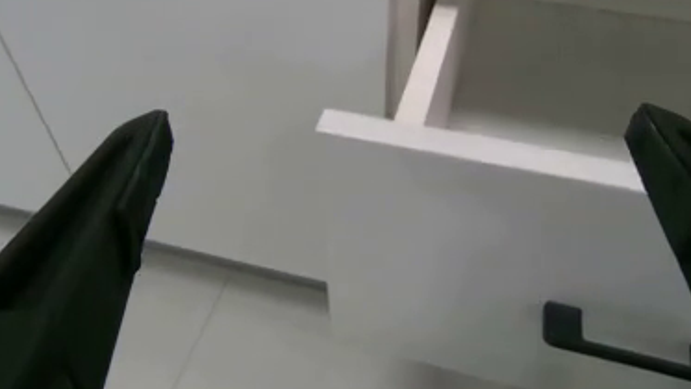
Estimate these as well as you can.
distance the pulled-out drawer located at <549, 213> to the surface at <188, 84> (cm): 35.7
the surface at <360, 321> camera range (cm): 40.0
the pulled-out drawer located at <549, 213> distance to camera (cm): 28.1
